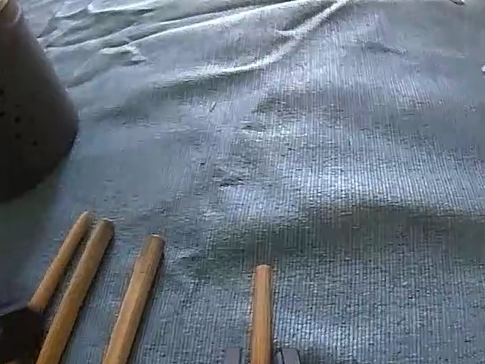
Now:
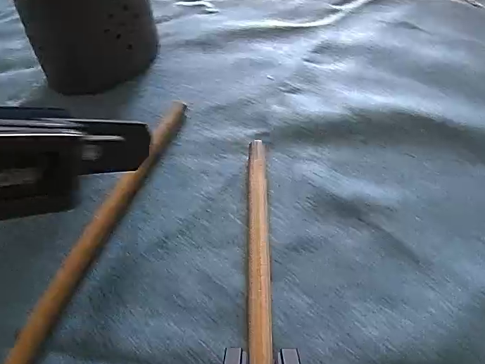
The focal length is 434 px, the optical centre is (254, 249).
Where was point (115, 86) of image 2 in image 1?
[35, 186]
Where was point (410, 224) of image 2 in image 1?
out of view
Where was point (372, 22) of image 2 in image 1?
[330, 50]
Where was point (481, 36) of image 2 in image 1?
[468, 50]
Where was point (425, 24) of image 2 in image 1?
[397, 41]
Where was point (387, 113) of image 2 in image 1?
[349, 207]
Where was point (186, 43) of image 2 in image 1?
[108, 113]
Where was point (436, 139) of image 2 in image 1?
[414, 237]
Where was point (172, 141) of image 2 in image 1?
[94, 273]
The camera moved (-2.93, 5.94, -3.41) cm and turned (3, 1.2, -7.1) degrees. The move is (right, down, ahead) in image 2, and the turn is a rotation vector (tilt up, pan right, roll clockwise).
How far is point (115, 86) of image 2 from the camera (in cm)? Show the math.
In image 1: (35, 186)
Lens distortion: too large to triangulate
Estimated depth ≈ 22.6 cm
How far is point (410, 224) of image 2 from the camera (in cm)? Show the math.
In image 1: out of view, so can't triangulate
Estimated depth ≈ 15.5 cm
